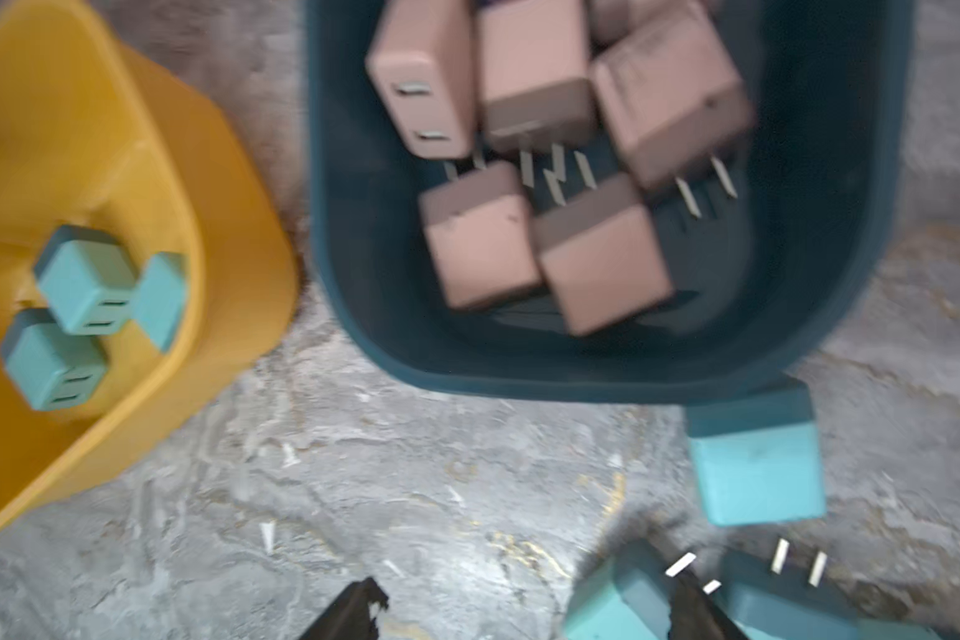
<question>Which way do we move the oblong yellow plastic tub near (85, 141) to line it up with the gripper, right or left in the photo?</question>
<answer>right</answer>
<question>hey, quick one: which side does the teal plastic plug near (85, 276) need to scoot toward to be centred horizontally in the picture?</question>
<answer>right</answer>
<question>Which vertical direction in the frame gets the teal plastic plug near (85, 276) over to the oblong yellow plastic tub near (85, 141)?</question>
<answer>up</answer>
